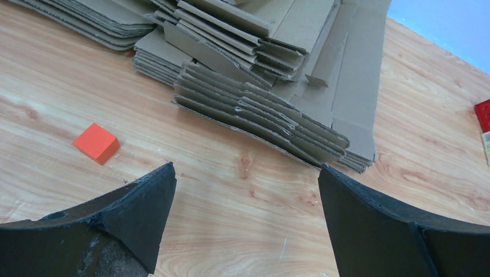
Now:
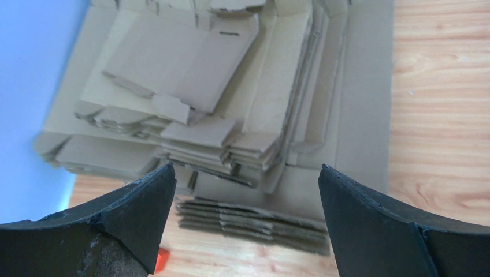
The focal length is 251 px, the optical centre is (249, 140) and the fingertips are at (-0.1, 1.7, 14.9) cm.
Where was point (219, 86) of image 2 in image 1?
out of view
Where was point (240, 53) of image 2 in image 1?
out of view
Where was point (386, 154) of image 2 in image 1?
[372, 116]
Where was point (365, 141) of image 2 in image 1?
[357, 101]
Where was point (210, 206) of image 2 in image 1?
[232, 85]
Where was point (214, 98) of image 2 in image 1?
out of view
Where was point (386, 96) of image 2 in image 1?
[376, 75]
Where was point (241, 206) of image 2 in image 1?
[272, 94]
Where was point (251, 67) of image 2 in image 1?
out of view
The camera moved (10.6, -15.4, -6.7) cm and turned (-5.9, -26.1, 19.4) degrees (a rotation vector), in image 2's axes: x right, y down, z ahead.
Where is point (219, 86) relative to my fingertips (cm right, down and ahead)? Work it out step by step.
In image 1: out of view, so can't triangulate
Depth ≈ 33.0 cm
Right of the camera = (x - centre x) * depth / focal length = (219 - 249) * 33.0 / 251 = -3.9 cm
Down from the camera = (y - centre y) * depth / focal length = (86 - 140) * 33.0 / 251 = -7.1 cm
From the fingertips = (right, down, depth) - fingertips = (-3.9, -7.1, 33.0) - (-0.1, 1.7, 14.9) = (-3.8, -8.8, 18.1) cm
Between the fingers? no
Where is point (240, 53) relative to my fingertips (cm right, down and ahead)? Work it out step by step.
In image 1: out of view, so can't triangulate
Depth ≈ 33.8 cm
Right of the camera ≈ -1.2 cm
Down from the camera ≈ -11.9 cm
From the fingertips = (right, down, depth) - fingertips = (-1.2, -11.9, 33.8) - (-0.1, 1.7, 14.9) = (-1.1, -13.6, 18.9) cm
Between the fingers? no
